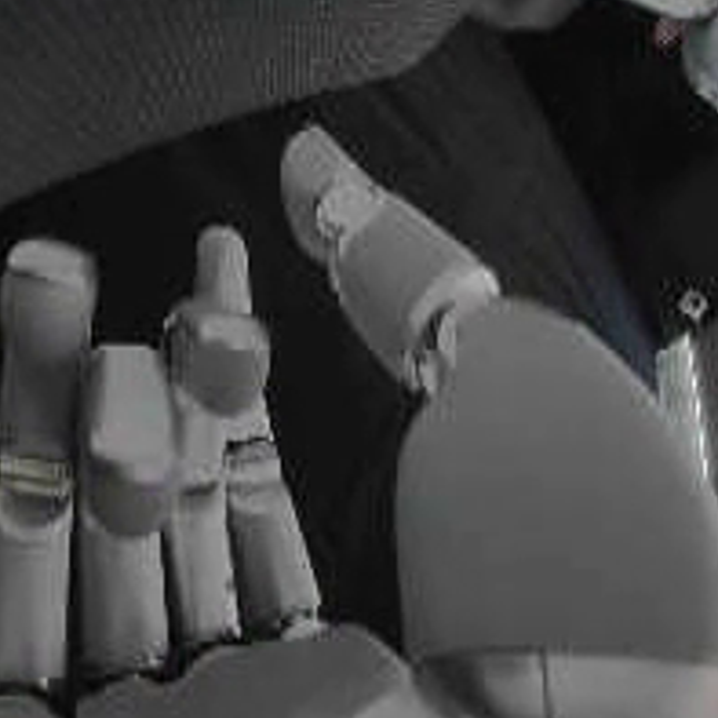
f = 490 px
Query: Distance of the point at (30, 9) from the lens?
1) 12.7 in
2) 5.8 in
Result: 2)
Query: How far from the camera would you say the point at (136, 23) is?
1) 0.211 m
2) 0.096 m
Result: 1)
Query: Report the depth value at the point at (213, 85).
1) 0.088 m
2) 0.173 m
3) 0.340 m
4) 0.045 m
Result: 3)
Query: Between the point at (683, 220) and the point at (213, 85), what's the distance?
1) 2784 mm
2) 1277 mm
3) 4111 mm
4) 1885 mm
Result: 3)
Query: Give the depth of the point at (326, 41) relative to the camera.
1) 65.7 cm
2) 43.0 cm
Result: 2)
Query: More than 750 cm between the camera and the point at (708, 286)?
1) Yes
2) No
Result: 2)
